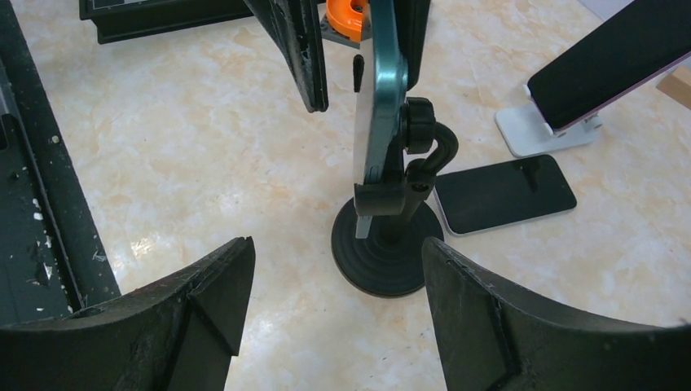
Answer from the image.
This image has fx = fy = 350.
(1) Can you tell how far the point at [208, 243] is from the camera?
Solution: roughly 35.3 centimeters
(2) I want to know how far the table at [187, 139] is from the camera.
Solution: roughly 39.9 centimeters
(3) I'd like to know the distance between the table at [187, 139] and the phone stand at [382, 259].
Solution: roughly 25.6 centimeters
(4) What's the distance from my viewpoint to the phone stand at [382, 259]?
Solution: roughly 34.3 centimeters
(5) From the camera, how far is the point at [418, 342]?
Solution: roughly 32.3 centimeters
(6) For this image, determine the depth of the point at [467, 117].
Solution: roughly 42.7 centimeters
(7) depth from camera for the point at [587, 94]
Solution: roughly 33.9 centimeters
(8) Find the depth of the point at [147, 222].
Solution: roughly 35.8 centimeters
